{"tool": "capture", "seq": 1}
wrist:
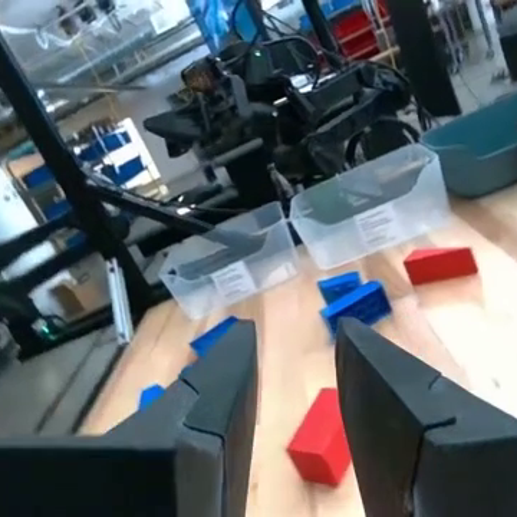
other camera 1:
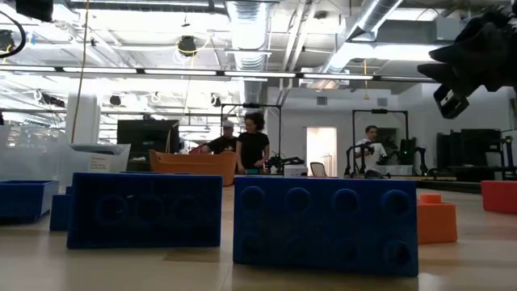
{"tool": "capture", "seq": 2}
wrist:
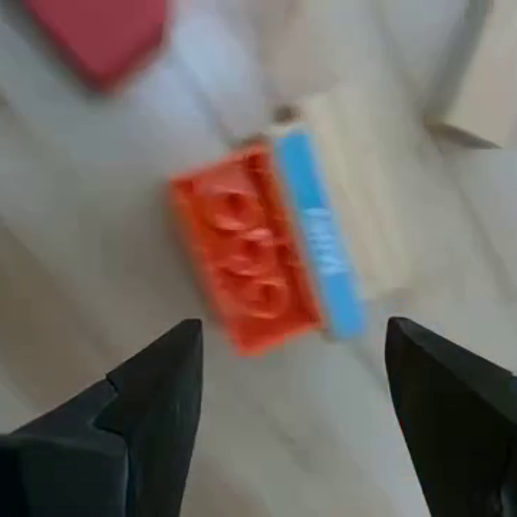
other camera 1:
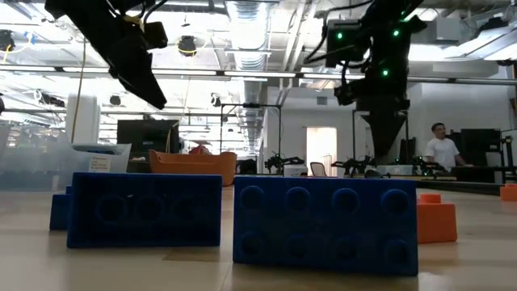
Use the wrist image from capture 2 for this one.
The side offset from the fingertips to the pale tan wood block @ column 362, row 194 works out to 32mm to the right.
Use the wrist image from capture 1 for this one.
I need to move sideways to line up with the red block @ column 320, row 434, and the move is 37mm to the right.
